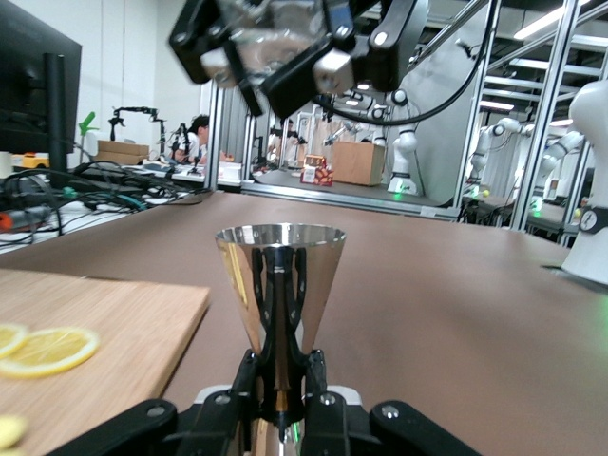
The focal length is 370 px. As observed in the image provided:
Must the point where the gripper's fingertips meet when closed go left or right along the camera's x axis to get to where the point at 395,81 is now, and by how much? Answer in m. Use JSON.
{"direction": "right", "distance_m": 0.070}

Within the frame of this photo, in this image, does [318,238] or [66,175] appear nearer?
[318,238]

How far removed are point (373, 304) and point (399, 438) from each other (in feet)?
1.25

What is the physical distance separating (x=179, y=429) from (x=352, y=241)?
2.440 feet

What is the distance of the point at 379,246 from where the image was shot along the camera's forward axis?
0.82 metres

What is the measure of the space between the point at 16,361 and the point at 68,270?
0.786 ft

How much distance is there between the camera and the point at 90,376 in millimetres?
235

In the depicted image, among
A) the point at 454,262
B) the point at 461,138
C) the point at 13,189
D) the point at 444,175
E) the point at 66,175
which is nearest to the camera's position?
the point at 13,189

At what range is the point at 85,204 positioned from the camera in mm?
834

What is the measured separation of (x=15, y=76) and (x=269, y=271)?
3.269 feet

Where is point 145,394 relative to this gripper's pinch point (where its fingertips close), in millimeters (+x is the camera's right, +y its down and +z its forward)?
(-90, 39, 63)

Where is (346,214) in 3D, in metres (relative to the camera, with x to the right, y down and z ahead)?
(0.136, -0.061, 1.278)

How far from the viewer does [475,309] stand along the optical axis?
50.1 centimetres

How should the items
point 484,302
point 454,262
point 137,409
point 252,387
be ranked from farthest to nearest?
point 454,262, point 484,302, point 252,387, point 137,409

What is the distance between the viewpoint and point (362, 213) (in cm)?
133.1

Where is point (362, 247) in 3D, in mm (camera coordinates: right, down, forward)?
(117, 33, 783)

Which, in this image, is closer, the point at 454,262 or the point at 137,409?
the point at 137,409

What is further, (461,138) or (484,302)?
(461,138)

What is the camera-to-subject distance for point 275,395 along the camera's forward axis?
0.414 feet

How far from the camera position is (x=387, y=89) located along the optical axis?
10.06 inches

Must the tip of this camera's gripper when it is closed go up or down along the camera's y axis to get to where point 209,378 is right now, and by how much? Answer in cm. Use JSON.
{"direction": "down", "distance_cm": 4.9}

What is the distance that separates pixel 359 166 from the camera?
2.87 m

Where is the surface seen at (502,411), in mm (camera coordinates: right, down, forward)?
(151, 140, 283)

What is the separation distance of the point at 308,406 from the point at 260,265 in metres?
0.05

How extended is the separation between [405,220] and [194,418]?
49.51 inches

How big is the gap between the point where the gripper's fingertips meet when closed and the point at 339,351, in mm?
190

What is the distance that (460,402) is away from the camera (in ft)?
0.95
